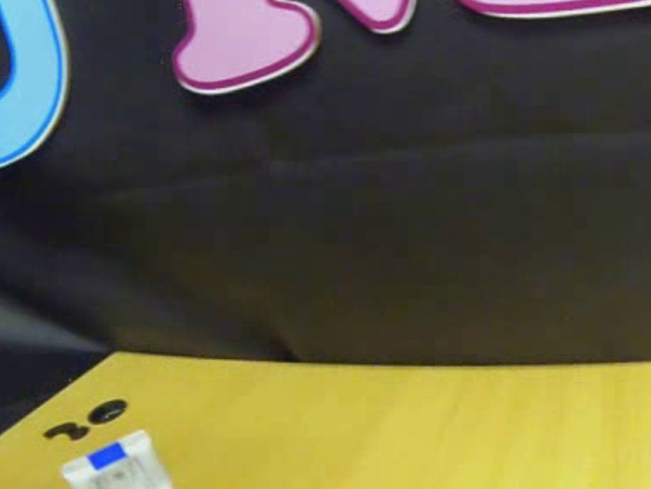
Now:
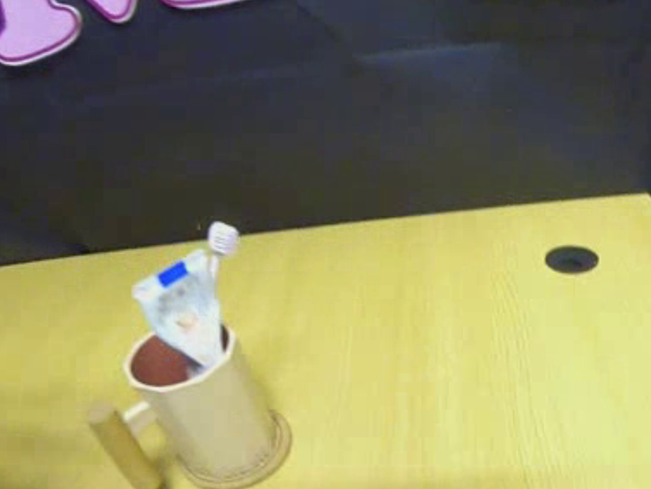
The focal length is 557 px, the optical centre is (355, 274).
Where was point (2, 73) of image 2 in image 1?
[191, 105]
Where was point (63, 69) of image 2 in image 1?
[288, 106]
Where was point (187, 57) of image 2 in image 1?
[493, 103]
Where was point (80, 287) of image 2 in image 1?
[292, 421]
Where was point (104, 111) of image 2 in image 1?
[355, 177]
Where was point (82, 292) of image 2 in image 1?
[294, 430]
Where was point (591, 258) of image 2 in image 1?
out of view
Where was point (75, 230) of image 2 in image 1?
[290, 336]
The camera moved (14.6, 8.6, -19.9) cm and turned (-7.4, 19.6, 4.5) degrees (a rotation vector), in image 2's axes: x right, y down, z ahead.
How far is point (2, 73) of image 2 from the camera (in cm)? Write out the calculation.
Match in image 1: (191, 105)
Lens distortion: too large to triangulate
Depth by eye: about 51.7 cm
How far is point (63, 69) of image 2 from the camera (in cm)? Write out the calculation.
Match in image 1: (288, 106)
Lens distortion: too large to triangulate
Depth by eye: about 52.4 cm
